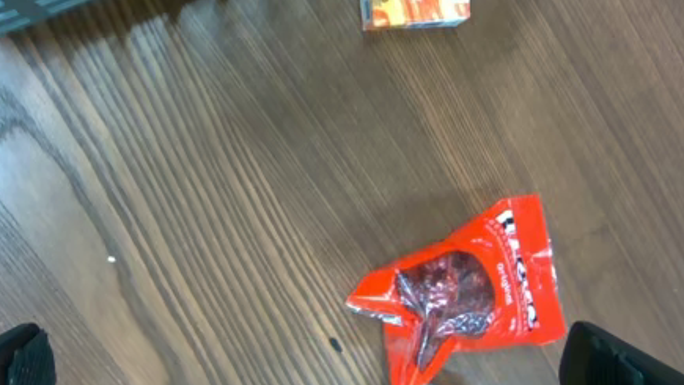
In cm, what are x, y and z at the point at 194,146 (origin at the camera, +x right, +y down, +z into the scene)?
(-10.0, -3.1, 33.9)

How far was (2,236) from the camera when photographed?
0.31 m

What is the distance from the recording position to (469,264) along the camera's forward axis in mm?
358

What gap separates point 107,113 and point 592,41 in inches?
14.75

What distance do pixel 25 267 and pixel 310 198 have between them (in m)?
0.19

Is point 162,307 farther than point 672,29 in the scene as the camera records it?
No

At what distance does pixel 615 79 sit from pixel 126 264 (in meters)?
0.40

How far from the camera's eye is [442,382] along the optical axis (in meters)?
0.40

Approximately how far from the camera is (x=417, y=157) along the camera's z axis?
383mm

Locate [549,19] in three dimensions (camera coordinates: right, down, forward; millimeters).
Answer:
(163, -137, 408)

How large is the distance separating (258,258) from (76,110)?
0.510 feet

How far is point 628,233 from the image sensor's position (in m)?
0.44

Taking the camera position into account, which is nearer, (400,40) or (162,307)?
(162,307)

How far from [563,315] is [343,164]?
8.67 inches

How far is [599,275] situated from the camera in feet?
1.42

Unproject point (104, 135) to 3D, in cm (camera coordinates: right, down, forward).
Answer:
(-15.6, -3.7, 32.3)

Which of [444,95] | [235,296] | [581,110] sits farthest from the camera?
[581,110]

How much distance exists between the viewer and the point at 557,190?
1.371 ft

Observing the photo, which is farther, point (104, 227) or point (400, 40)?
point (400, 40)

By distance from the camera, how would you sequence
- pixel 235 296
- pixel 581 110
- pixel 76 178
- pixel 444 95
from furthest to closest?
pixel 581 110
pixel 444 95
pixel 235 296
pixel 76 178

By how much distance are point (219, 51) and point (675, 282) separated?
1.379 ft

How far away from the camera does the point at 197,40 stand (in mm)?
335

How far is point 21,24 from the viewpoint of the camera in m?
0.27
